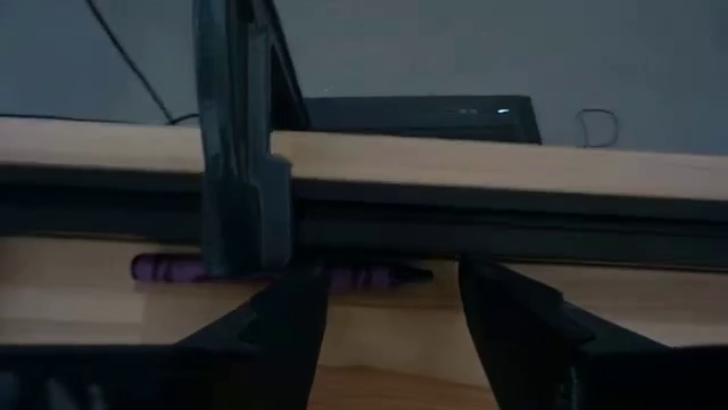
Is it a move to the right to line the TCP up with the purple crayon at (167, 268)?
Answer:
no
